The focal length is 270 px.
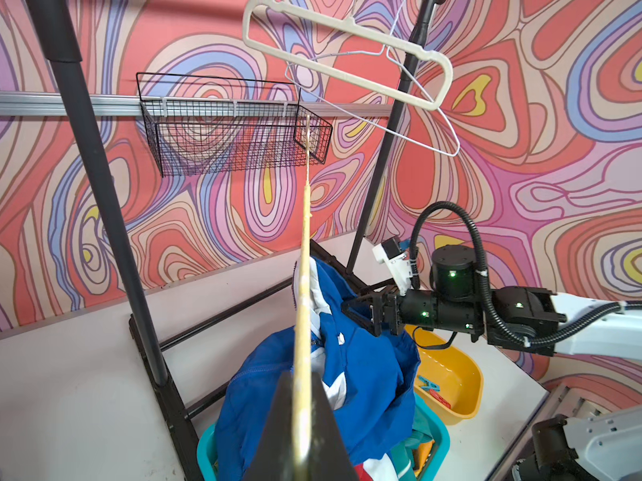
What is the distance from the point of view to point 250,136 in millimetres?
704

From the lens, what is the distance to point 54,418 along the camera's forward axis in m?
0.448

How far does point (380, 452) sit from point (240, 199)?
64.8 centimetres

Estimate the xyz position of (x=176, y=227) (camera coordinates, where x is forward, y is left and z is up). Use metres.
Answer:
(0.700, 0.395, 0.032)

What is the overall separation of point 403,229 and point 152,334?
0.871 m

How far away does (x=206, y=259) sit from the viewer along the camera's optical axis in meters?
0.807

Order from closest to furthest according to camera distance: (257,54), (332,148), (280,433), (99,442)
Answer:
(280,433) → (99,442) → (257,54) → (332,148)

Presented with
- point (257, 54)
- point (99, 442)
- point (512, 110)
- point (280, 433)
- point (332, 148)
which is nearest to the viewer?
point (280, 433)

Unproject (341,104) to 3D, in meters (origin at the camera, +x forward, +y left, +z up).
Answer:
(0.791, -0.057, 0.374)

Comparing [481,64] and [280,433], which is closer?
[280,433]

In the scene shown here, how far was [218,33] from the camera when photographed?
546 millimetres

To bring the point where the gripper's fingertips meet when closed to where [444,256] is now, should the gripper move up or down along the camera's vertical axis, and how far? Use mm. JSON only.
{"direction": "up", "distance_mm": 27}

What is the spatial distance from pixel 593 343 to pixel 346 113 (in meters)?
0.702

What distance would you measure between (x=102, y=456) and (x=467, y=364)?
75.4 centimetres

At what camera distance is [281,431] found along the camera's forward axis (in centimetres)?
6.7

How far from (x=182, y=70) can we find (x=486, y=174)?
0.795 m

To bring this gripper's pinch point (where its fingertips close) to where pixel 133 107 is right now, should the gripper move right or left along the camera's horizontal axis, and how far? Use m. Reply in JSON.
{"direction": "left", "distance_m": 0.356}

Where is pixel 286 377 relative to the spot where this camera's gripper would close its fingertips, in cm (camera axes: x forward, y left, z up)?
(-0.7, 0.3, 0.7)

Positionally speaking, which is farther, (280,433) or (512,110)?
(512,110)

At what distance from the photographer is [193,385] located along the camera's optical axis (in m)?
0.544

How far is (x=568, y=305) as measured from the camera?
0.384 metres

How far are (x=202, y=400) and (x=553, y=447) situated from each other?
0.602 meters

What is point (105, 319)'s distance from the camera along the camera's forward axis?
2.009 feet

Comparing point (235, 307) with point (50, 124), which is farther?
point (235, 307)

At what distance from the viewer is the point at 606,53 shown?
572mm

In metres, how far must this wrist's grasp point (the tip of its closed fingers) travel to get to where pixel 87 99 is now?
0.307

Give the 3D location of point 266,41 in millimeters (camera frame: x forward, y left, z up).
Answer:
(612, 129, 435)
